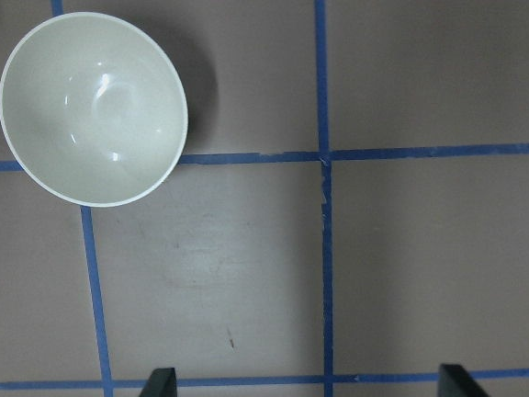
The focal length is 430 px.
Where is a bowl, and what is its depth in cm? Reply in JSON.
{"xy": [92, 98], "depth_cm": 40.5}
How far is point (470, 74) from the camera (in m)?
0.40
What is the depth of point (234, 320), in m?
0.45
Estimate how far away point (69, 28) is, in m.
0.34
